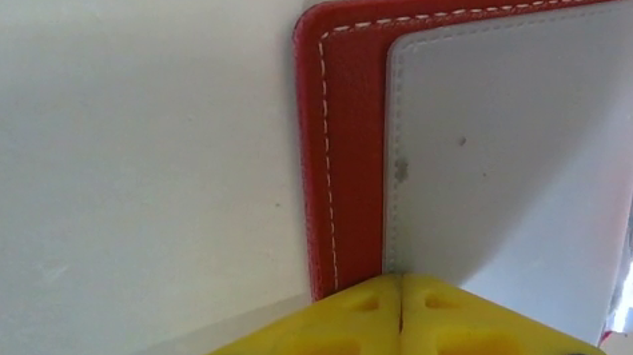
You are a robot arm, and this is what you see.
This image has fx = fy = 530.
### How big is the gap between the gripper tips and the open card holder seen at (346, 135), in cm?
About 3.6 cm.

